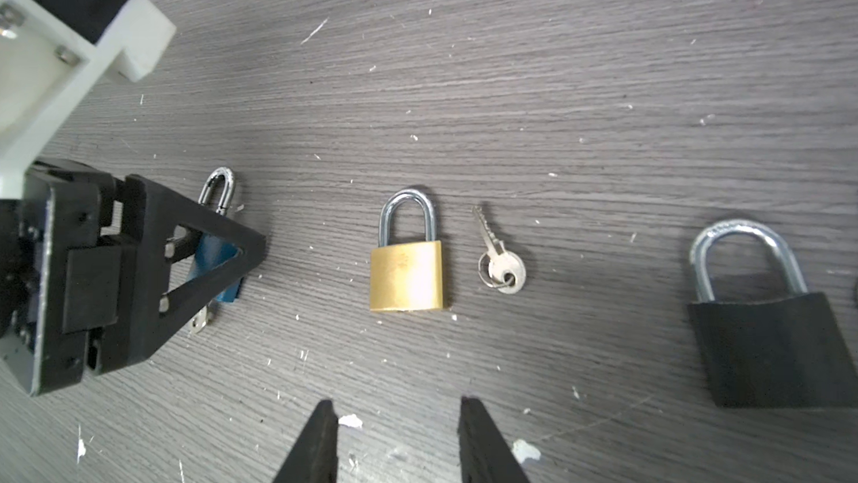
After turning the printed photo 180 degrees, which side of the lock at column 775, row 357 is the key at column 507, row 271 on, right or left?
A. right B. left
A
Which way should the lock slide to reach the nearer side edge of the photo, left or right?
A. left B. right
B
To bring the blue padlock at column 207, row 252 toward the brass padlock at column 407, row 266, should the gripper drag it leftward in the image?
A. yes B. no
B
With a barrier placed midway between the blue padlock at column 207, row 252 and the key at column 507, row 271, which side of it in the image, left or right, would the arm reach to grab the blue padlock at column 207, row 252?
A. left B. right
A
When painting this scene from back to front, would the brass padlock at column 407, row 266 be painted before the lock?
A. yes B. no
A
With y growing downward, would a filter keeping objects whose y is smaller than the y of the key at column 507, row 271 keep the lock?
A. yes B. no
B
